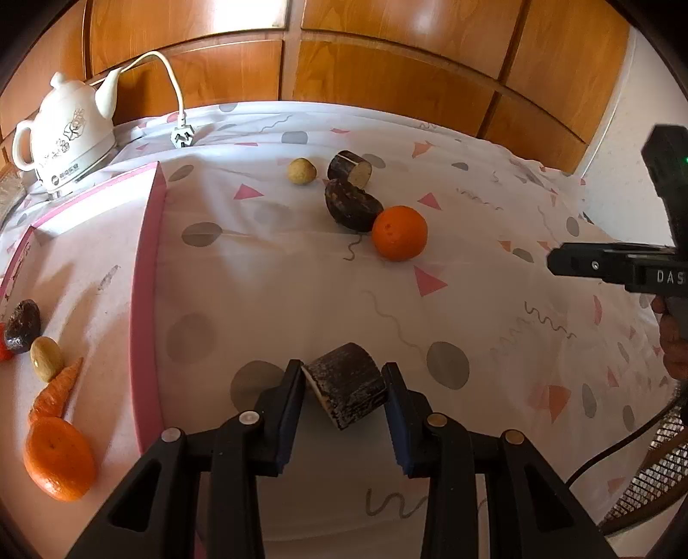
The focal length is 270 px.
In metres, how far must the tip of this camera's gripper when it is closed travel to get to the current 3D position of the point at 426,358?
0.050

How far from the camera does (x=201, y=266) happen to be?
0.150m

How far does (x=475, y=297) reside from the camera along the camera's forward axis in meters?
0.180

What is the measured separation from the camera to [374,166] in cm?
27.4

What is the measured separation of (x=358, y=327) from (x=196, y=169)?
0.752ft

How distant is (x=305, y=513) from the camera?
8.5 cm

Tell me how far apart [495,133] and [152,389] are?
64.1 centimetres

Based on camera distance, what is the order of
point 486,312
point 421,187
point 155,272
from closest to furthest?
point 155,272 < point 486,312 < point 421,187

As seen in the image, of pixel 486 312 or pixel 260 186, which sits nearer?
pixel 486 312

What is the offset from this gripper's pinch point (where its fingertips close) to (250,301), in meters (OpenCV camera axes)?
(-0.051, -0.034, 0.012)

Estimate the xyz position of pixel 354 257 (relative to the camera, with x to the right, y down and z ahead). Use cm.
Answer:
(0.9, -2.8, 17.9)

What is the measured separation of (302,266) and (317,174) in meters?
0.130

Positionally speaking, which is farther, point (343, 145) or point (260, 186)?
point (343, 145)

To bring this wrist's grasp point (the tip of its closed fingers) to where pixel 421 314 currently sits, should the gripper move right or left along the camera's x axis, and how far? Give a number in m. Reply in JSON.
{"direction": "right", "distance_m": 0.050}

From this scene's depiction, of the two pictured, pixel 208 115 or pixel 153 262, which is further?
pixel 208 115

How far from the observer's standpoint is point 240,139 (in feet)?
0.821

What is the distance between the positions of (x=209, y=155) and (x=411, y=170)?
0.780 feet

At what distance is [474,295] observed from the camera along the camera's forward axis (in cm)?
18.1

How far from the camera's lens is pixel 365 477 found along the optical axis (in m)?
0.098

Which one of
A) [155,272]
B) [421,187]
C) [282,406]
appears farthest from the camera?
[421,187]

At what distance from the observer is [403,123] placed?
37.1 centimetres

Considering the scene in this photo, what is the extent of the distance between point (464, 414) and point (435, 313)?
67 millimetres

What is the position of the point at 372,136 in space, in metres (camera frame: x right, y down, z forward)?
(0.038, -0.202, 0.283)

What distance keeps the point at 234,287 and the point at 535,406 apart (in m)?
0.207

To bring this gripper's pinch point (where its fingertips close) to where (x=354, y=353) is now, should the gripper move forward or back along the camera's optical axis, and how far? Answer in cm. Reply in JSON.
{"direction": "back", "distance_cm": 2.1}

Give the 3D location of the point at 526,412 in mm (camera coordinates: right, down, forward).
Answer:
(117, 71, 126)

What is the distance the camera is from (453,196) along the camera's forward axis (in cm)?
27.1
